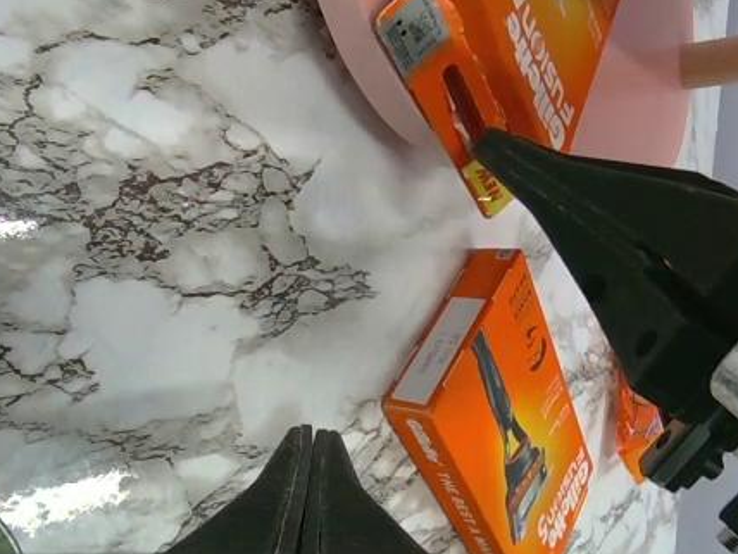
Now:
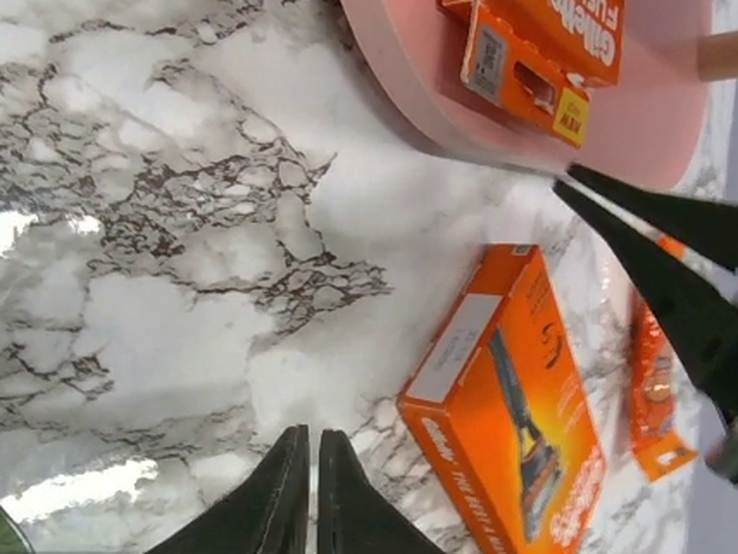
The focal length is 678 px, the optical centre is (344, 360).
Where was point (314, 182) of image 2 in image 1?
[298, 188]
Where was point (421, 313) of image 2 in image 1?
[406, 316]
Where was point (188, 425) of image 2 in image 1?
[174, 426]
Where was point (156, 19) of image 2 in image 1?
[139, 30]
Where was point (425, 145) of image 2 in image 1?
[406, 152]
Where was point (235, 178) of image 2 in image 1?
[219, 184]
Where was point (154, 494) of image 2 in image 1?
[139, 494]
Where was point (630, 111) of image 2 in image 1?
[612, 117]
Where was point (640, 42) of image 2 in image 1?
[622, 49]
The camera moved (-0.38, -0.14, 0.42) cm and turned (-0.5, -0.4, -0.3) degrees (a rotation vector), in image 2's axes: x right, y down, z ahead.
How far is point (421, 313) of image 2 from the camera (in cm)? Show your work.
Same point in image 1: (406, 316)
Lens distortion: small
With the camera's turn undone = (406, 316) rotated by (0.5, 0.4, 0.3) degrees = (411, 310)
Shift in x = 411 − 421 = -10 px
Pixels from centre = 411 − 344 = 67 px
Depth = (focal length × move right − pixels from centre × move ahead) ÷ shift = (678 × (-0.38) − 67 × 0.42) ÷ (-10) = (-257.64 − 28.14) ÷ (-10) = -285.78 ÷ (-10) = 28.6 cm
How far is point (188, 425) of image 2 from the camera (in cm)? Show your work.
Same point in image 1: (174, 426)
Lens distortion: small
With the camera's turn undone = (174, 426) rotated by (0.5, 0.4, 0.3) degrees = (179, 419)
Shift in x = 179 − 188 = -9 px, too small to triangulate
Depth by eye ≈ 19.6 cm
